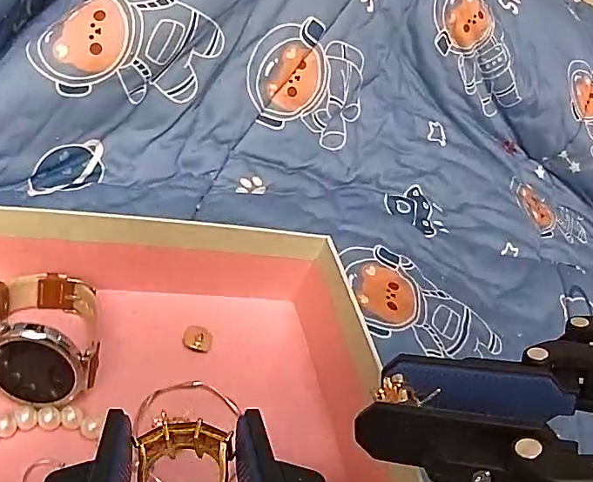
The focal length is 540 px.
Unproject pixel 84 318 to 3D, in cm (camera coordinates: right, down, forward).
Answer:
(-9.6, 3.5, 22.9)

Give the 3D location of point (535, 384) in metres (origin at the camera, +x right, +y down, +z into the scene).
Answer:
(0.070, 0.038, 0.138)

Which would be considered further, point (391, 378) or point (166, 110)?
point (166, 110)

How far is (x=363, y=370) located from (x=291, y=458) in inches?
1.96

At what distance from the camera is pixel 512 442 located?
0.379 ft

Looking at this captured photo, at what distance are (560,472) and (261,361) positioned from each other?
173 mm

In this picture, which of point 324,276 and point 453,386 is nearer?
point 453,386

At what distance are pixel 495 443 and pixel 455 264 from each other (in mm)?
269

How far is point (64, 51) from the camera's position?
0.858ft

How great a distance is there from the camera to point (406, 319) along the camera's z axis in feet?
1.03

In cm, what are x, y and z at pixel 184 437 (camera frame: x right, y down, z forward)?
(-4.3, 7.8, 19.9)

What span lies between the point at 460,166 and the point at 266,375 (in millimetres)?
298

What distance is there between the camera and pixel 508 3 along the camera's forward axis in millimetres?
502

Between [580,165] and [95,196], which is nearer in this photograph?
[95,196]

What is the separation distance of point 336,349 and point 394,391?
0.316 ft

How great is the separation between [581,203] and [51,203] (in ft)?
1.76

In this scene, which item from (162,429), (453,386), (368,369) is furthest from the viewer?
(368,369)

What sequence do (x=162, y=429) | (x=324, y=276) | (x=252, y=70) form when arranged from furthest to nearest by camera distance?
(x=252, y=70), (x=324, y=276), (x=162, y=429)

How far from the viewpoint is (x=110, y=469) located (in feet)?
0.29

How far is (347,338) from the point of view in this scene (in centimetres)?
23.8

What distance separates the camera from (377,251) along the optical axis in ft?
1.15

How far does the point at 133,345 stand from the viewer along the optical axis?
9.09 inches

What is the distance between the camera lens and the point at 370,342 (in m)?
0.22
